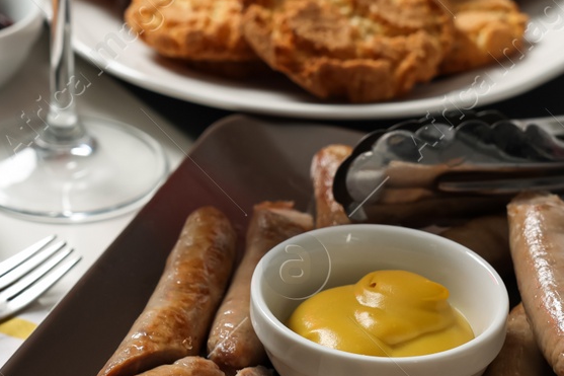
Is the white ceramic bowl at (375,374) farther from the camera than the white pizza plate at (276,97), or is it the other way around?
The white pizza plate.
